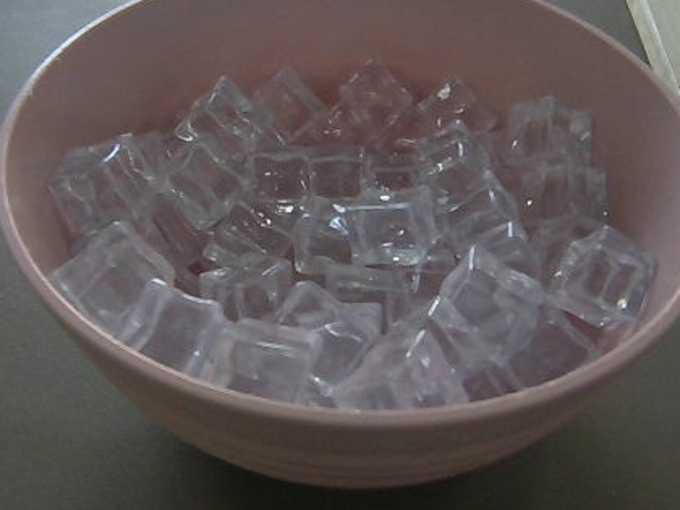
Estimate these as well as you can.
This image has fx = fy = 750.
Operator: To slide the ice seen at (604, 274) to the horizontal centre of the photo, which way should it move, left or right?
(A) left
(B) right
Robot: (A)
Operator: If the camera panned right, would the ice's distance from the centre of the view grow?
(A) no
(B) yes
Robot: (A)
